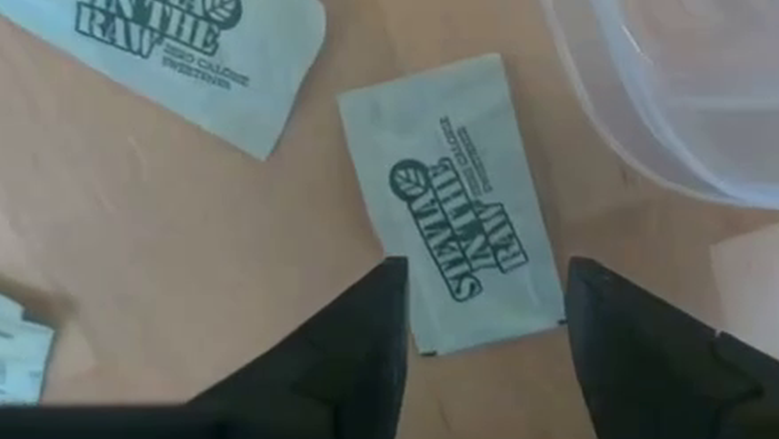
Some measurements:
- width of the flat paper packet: 3.4cm.
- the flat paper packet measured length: 6.0cm.
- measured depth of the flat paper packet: 11.8cm.
